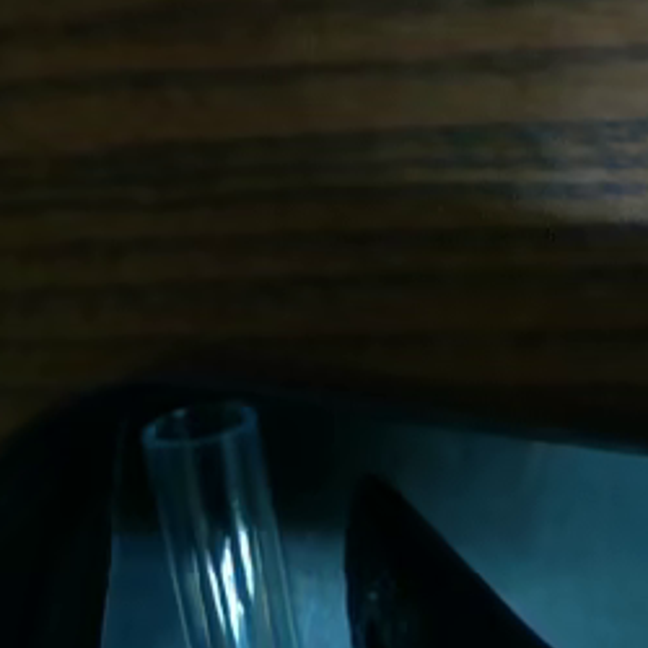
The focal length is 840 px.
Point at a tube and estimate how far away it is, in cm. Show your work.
Position in the image: (203, 454)
Opposite edges: (170, 555), (279, 534)
Span in pixels = sqrt((279 - 170)^2 + (555 - 534)^2) = 111 px
Real span: about 1.7 cm
Distance from the camera = focal length * real span / span in pixels = 840 * 1.7 / 111 = 12.9 cm
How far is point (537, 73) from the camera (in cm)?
12.9
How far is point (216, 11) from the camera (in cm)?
13.0
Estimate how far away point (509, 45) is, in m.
0.129
